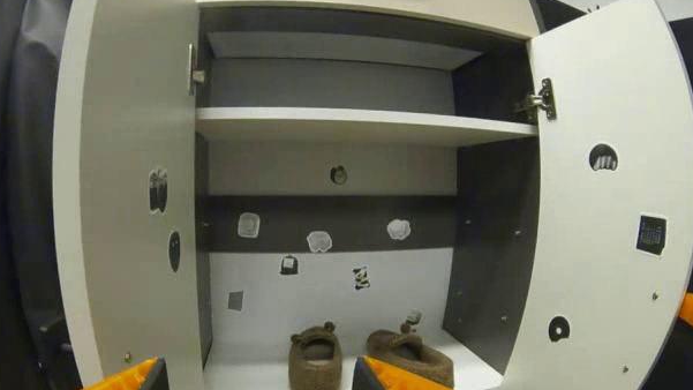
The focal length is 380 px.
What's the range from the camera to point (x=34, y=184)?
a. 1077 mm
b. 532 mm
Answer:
b. 532 mm
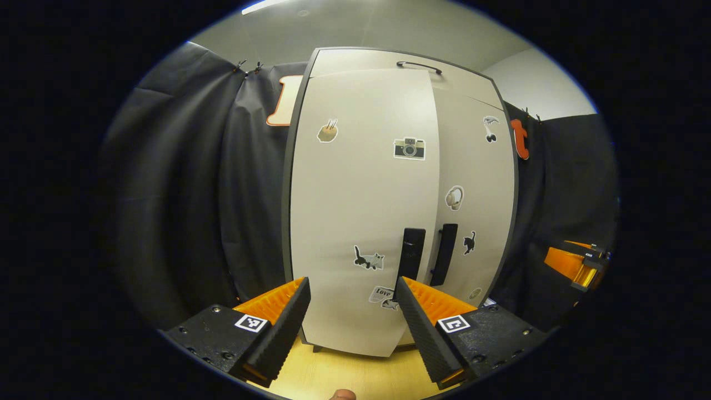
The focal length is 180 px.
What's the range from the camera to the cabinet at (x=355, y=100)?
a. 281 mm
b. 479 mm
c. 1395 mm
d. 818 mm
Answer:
a. 281 mm
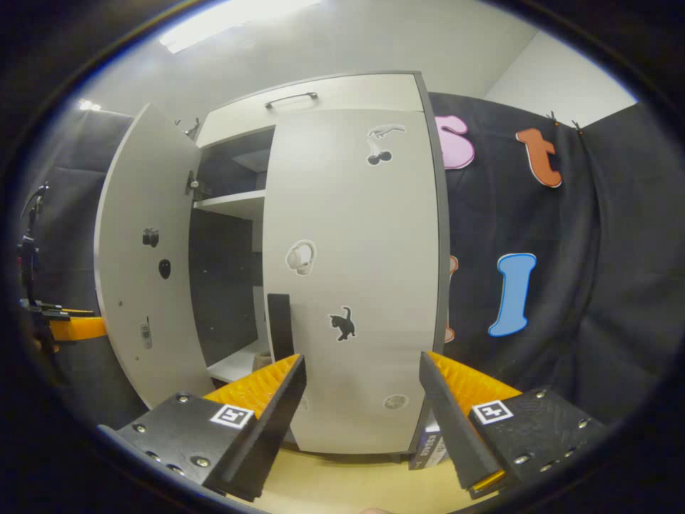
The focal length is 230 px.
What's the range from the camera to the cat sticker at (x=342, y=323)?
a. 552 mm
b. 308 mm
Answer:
b. 308 mm
